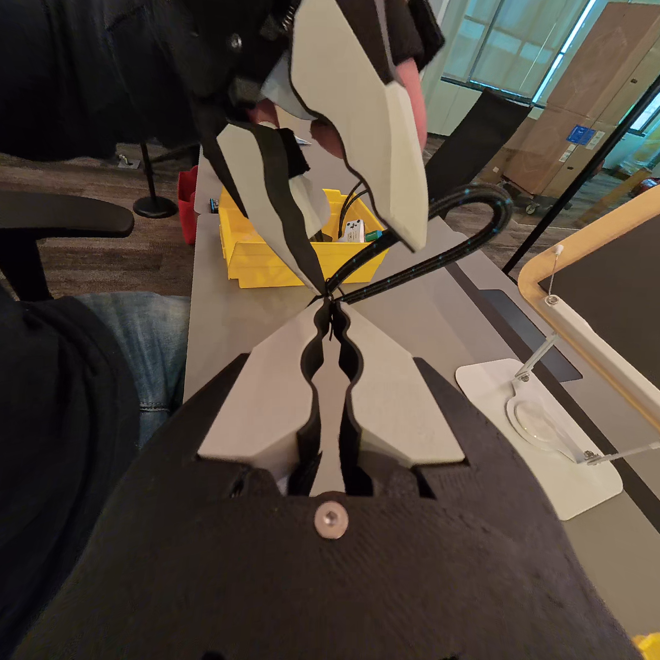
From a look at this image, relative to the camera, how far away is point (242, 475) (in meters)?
0.060

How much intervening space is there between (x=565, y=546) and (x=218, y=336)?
42.5 centimetres

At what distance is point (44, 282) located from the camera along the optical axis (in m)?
0.478

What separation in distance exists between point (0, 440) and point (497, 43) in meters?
6.577

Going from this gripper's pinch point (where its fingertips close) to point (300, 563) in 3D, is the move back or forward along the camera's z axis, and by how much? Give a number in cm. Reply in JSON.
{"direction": "back", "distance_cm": 10.8}

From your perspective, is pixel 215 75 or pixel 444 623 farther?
pixel 215 75

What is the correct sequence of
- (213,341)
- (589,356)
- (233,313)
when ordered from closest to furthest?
1. (589,356)
2. (213,341)
3. (233,313)

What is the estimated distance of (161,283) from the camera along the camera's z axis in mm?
1380

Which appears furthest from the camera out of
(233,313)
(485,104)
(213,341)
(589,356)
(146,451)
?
(485,104)

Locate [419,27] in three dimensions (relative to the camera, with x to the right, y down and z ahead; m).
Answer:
(0.032, -0.110, 0.100)

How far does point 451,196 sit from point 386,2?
6.6 centimetres

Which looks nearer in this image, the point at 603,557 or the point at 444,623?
the point at 444,623

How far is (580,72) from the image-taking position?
2675mm

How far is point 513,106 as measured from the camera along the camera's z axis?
0.999 m

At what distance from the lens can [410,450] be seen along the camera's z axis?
6.5 centimetres

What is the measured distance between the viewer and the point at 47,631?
0.041 m

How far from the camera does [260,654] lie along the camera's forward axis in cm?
3.6

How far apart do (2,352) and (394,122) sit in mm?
328

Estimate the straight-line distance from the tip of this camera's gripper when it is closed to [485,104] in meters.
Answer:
1.514

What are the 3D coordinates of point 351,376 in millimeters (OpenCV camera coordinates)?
(8, 18, 107)

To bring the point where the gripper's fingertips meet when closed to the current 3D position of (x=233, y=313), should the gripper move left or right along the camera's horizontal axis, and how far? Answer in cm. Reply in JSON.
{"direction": "left", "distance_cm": 15.8}

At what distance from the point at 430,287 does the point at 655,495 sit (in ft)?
1.542

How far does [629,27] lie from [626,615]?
4.163 metres

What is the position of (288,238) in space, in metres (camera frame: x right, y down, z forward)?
(-0.021, -0.047, 0.141)

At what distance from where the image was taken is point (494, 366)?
0.495m

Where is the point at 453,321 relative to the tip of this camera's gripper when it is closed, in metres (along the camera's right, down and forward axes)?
(0.250, -0.001, 0.408)

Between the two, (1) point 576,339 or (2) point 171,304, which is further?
(2) point 171,304
